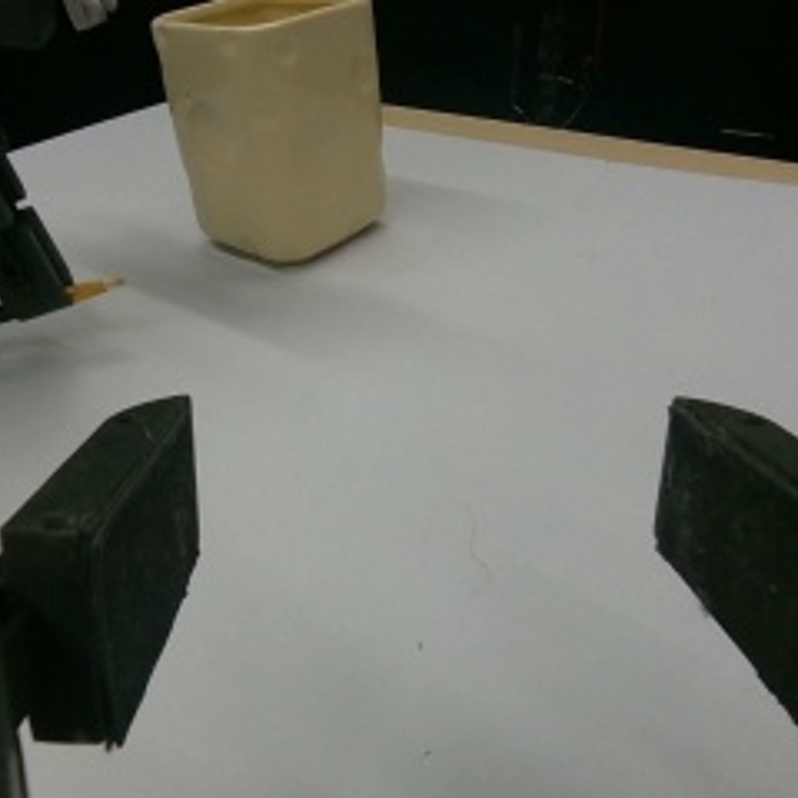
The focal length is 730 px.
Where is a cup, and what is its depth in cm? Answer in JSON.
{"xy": [270, 74], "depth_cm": 29.2}
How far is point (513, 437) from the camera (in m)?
0.24
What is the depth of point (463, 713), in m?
0.16
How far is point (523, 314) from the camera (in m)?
0.30
